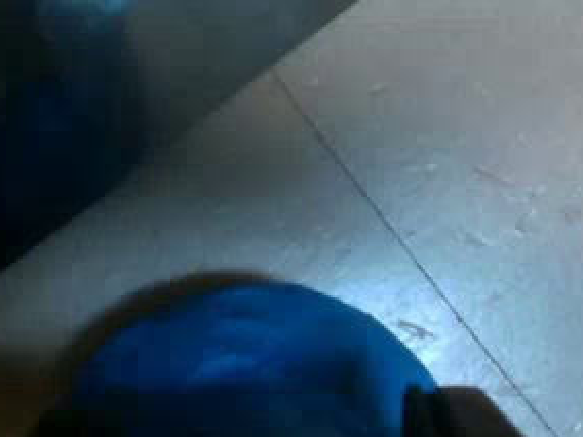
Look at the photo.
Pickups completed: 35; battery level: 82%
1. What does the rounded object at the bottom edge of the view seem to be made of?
It seems to be made of smooth, slightly shiny plastic.
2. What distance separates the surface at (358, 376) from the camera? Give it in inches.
~5.5 inches
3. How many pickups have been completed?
35 pickups
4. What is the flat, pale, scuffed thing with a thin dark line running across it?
A floor or worktop surface
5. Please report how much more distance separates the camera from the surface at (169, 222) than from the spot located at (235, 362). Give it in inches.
~0.8 inches
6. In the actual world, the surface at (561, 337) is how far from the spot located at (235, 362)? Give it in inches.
~1.9 inches
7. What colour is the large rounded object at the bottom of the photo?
Blue
